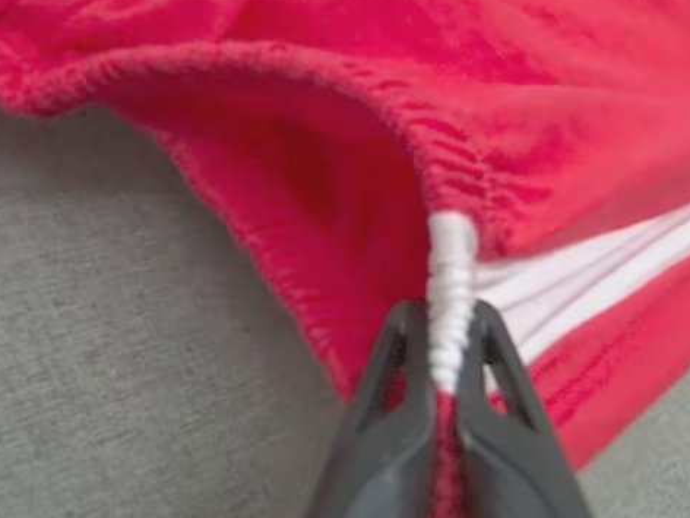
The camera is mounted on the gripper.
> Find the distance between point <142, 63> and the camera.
~0.136 metres
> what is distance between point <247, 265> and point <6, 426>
~0.057 metres
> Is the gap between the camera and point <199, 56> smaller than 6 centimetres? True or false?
false
